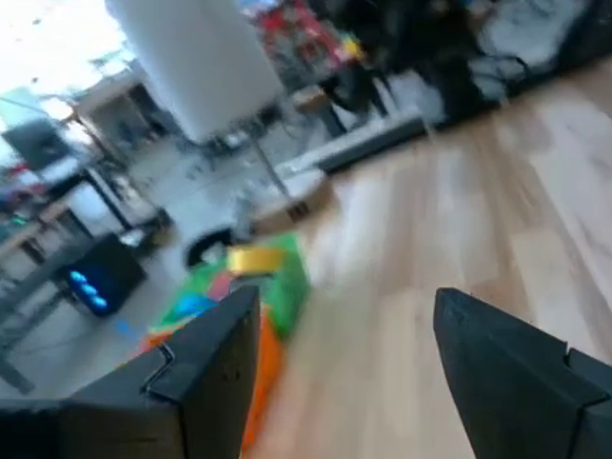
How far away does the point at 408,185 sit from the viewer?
1.987ft

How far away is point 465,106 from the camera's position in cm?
68.8

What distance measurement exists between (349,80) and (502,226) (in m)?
0.239

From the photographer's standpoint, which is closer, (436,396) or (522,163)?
(436,396)

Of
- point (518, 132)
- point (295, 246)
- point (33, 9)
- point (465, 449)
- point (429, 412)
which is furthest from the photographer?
point (33, 9)

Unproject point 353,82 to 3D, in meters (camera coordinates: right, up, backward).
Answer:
(0.055, 0.167, -0.527)

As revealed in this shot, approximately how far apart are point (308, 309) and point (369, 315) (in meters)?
0.084

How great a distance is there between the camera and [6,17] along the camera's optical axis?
3.734 meters

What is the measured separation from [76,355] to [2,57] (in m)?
2.458

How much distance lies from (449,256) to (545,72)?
408 mm

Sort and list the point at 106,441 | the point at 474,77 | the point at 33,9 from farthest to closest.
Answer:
the point at 33,9, the point at 474,77, the point at 106,441

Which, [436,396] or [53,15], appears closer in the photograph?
[436,396]

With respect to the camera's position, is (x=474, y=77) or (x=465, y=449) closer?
(x=465, y=449)

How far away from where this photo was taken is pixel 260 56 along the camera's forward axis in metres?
0.636

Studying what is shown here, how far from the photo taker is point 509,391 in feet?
0.247

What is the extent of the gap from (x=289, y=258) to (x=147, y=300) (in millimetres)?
3037

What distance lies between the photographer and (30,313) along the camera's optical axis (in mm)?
3292

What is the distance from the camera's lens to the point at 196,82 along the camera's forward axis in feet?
1.989

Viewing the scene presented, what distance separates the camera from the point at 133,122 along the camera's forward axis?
14.599 feet

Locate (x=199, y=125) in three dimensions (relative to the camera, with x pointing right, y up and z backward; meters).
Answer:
(-0.145, 0.142, -0.635)

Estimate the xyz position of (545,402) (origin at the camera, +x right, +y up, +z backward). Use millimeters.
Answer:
(35, -25, -66)

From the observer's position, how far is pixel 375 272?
0.468 meters

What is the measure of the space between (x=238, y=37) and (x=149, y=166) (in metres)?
4.316
